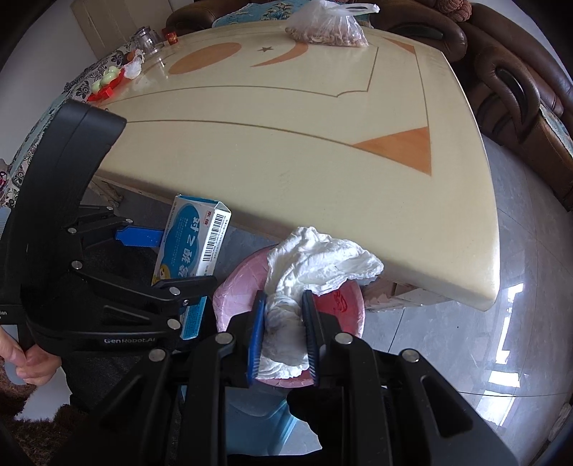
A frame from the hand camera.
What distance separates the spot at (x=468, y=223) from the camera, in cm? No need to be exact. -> 18 centimetres
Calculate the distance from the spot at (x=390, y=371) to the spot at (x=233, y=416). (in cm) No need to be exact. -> 43 centimetres
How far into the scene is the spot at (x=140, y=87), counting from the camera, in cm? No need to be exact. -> 40 centimetres
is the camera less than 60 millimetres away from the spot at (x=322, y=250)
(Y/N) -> N
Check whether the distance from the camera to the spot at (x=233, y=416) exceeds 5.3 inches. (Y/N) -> Y
